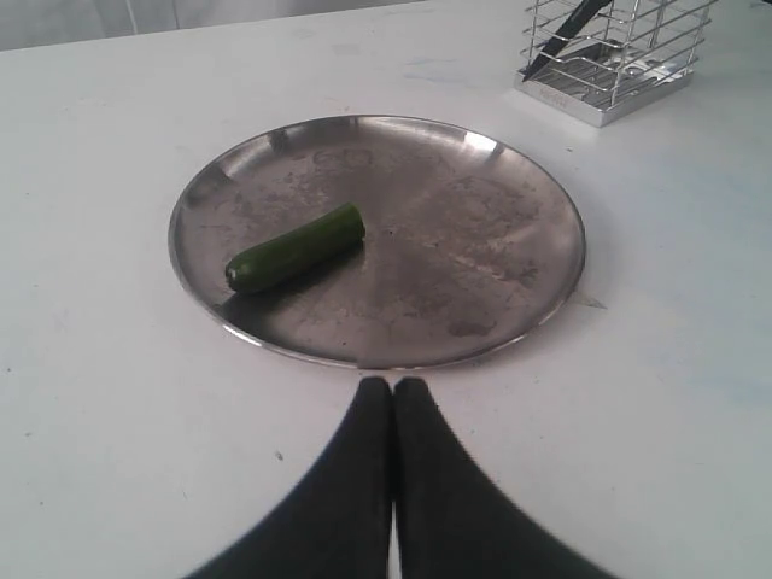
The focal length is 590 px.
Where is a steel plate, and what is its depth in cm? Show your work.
Location: (471, 258)
Endpoints: (169, 242), (584, 242)
Size in the image = 584 - 169 = 415 px
Real size: about 25.4 cm
Depth = focal length * real size / size in the image = 590 * 25.4 / 415 = 36.1 cm
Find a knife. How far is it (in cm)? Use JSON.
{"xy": [569, 30], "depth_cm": 56.2}
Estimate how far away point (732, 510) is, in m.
0.25
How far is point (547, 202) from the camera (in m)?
0.41
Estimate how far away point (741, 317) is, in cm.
34.0
